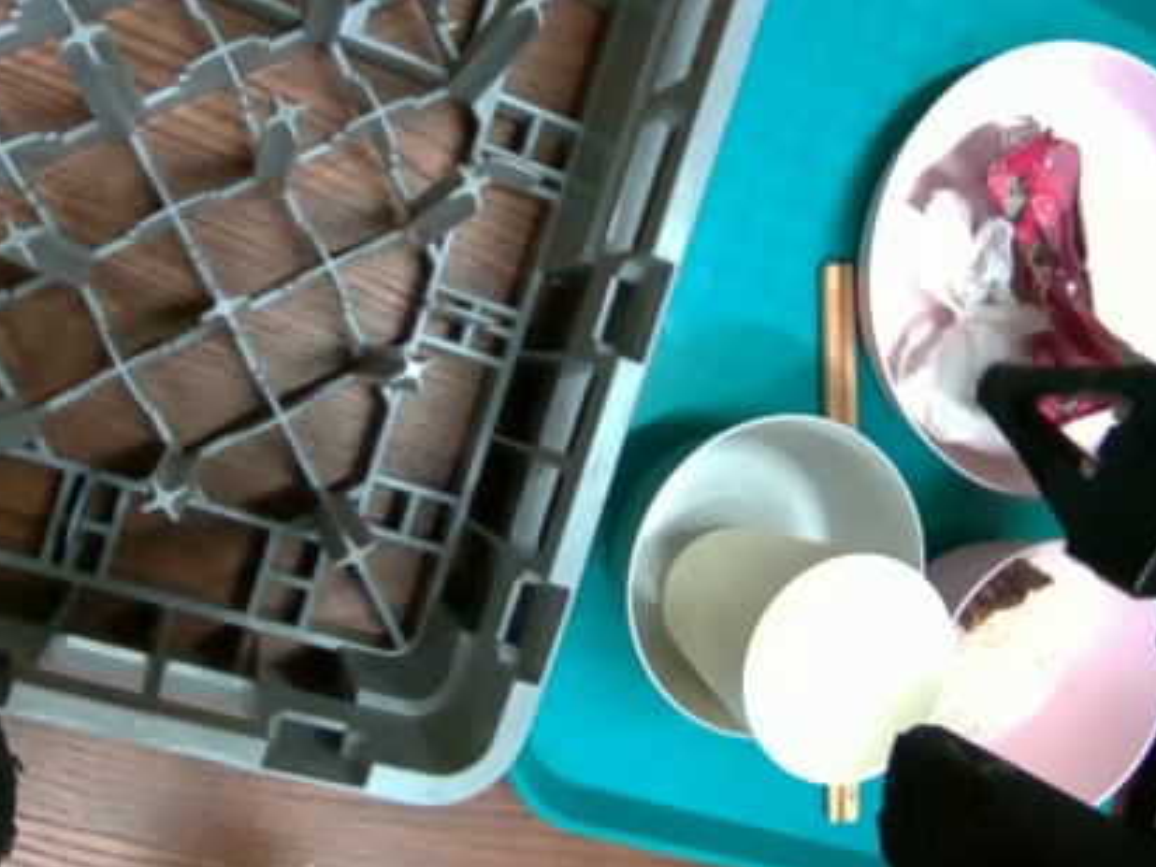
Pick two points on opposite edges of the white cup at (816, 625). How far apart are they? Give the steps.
Physical size ≈ 6.9 cm
Edge pixels: (732, 710), (885, 558)
Size in the image = √((885 - 732)² + (710 - 558)²) = 216 px
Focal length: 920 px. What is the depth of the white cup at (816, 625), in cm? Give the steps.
Distance = focal length × physical size / size in the image = 920 × 6.9 / 216 = 29.4 cm
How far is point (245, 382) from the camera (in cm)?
32.2
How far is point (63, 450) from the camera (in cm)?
30.8
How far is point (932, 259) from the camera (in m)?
0.38
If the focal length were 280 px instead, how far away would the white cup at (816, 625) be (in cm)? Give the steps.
Distance = focal length × physical size / size in the image = 280 × 6.9 / 216 = 8.9 cm
